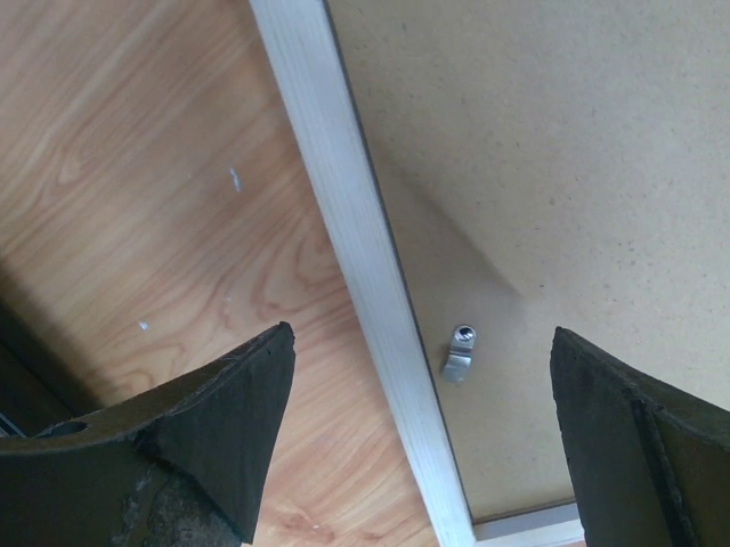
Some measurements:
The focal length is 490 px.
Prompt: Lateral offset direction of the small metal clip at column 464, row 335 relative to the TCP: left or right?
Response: right

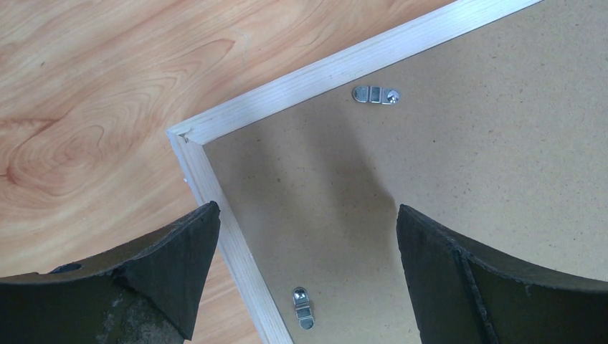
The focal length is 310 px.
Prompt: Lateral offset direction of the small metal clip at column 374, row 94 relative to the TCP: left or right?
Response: right

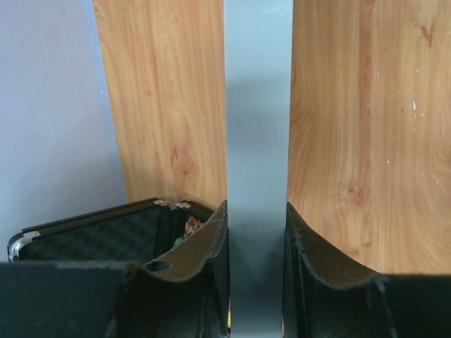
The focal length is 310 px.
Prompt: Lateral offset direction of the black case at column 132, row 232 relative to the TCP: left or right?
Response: left

